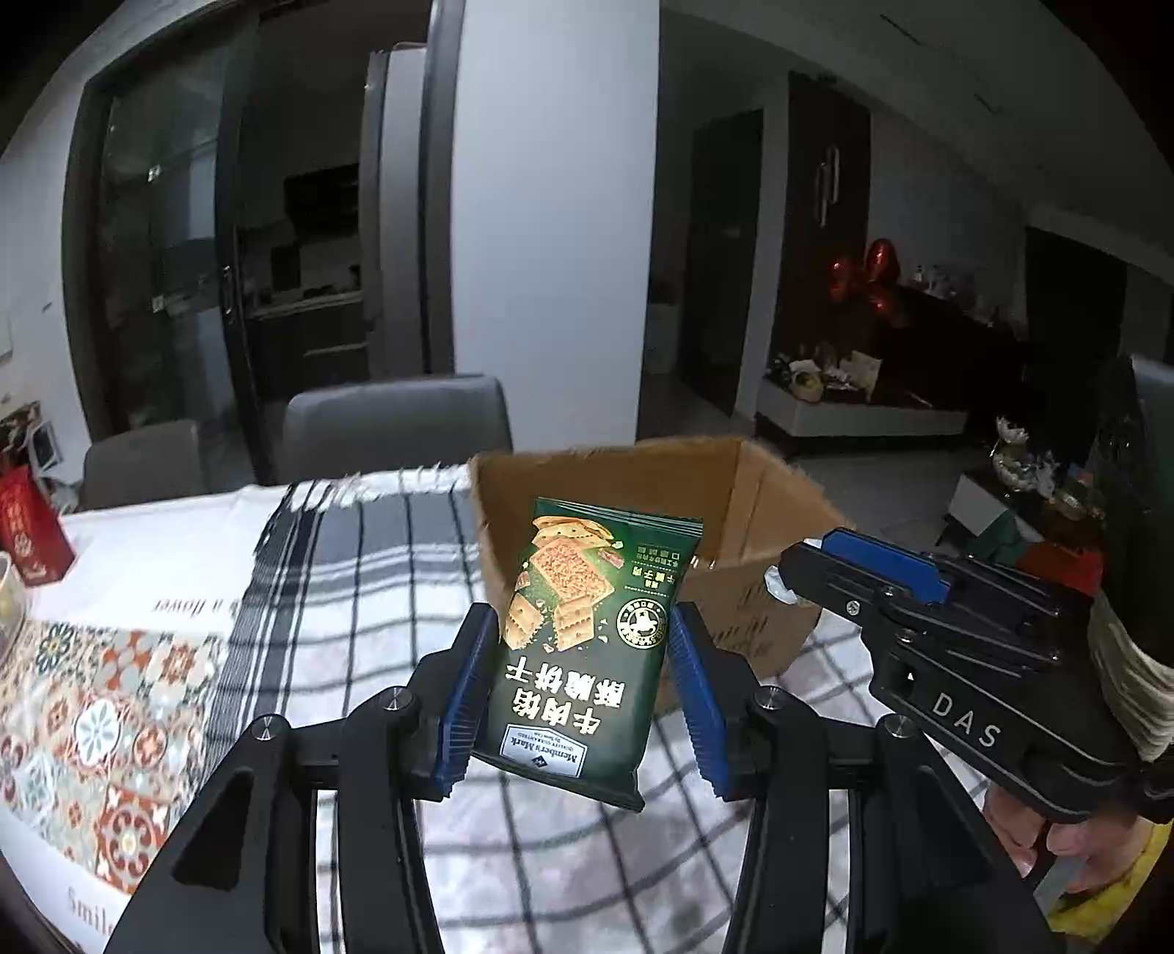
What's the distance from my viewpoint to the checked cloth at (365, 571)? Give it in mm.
roughly 434 mm
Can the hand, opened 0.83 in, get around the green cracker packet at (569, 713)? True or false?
false
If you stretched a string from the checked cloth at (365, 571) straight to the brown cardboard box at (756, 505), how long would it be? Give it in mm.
roughly 392 mm
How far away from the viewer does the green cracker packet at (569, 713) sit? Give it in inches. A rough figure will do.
roughly 4 in
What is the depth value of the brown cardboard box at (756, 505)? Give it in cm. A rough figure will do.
roughly 37 cm
